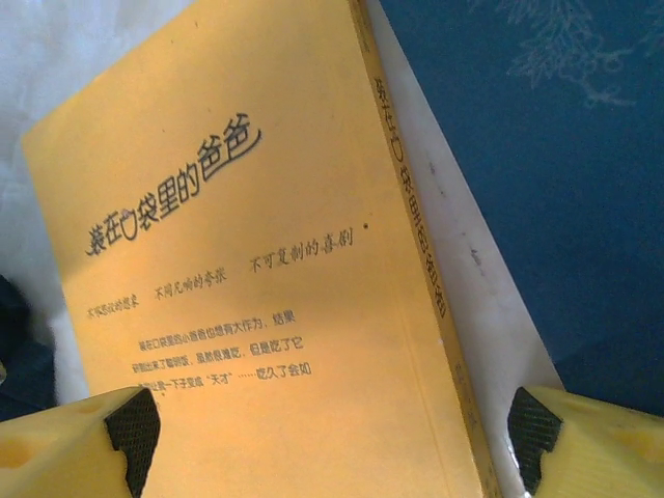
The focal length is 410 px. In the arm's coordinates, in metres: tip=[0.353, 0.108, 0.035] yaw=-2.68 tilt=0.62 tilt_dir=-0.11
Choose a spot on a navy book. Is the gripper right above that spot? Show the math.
Navy book: at (540, 145)
Going straight down, the gripper lands at: (358, 387)
Error right in the picture ≈ 0.038 m
Error up in the picture ≈ 0.058 m
Picture right, in the arm's axes = (cos(yaw), sin(yaw)) = (cos(-2.68), sin(-2.68)) = (-0.895, -0.445)
Picture up, in the arm's axes = (-sin(yaw), cos(yaw)) = (0.445, -0.895)
Move = error right × picture right + error up × picture up = 0.038 × (-0.895, -0.445) + 0.058 × (0.445, -0.895) = (-0.008, -0.069) m
Target = tip + move = (0.353, 0.108) + (-0.008, -0.069) = (0.345, 0.039) m
Length of the move = √((-0.008)² + (-0.069)²) = 0.069 m
Lined up (within 0.02 m)? 0.069 ≥ 0.02, so no
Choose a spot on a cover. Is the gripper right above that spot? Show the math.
Cover: at (259, 259)
Going straight down, the gripper lands at: (358, 387)
Error right in the picture ≈ -0.029 m
Error up in the picture ≈ 0.031 m
Picture right, in the arm's axes = (cos(yaw), sin(yaw)) = (cos(-2.68), sin(-2.68)) = (-0.895, -0.445)
Picture up, in the arm's axes = (-sin(yaw), cos(yaw)) = (0.445, -0.895)
Move = error right × picture right + error up × picture up = -0.029 × (-0.895, -0.445) + 0.031 × (0.445, -0.895) = (0.040, -0.015) m
Target = tip + move = (0.353, 0.108) + (0.040, -0.015) = (0.393, 0.093) m
Length of the move = √(0.040² + (-0.015)²) = 0.043 m
Lined up (within 0.02 m)? 0.043 ≥ 0.02, so no
